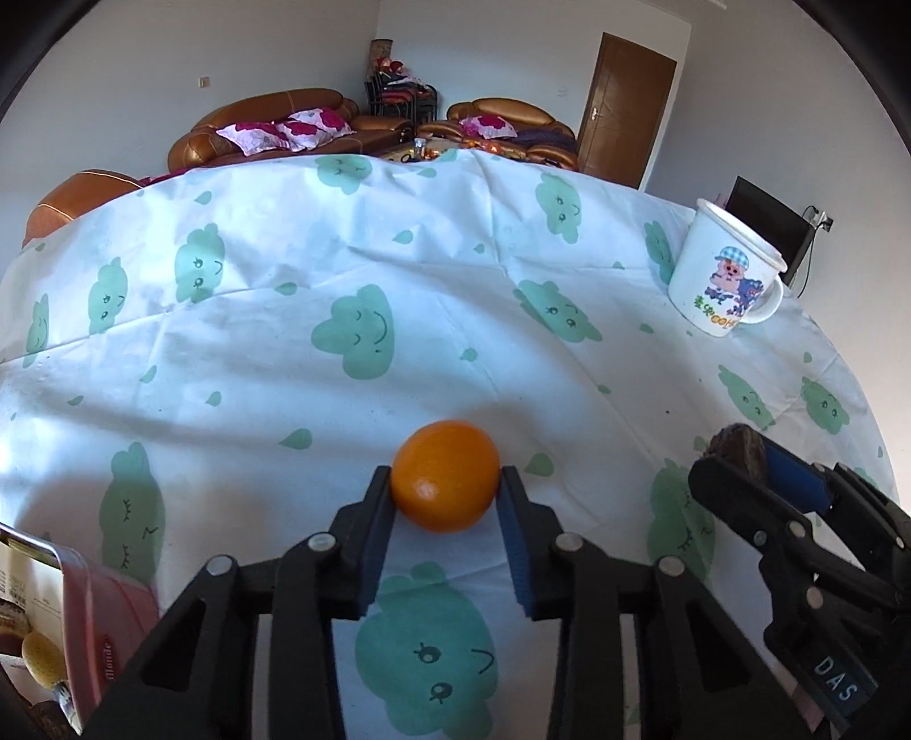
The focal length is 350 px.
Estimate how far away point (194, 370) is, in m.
0.15
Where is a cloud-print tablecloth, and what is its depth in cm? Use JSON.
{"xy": [342, 285], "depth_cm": 20.0}
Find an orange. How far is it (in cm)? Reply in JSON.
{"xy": [444, 450], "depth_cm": 10.6}
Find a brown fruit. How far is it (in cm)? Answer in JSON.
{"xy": [735, 444], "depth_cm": 9.3}
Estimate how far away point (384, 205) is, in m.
0.21
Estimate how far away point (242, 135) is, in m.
1.47
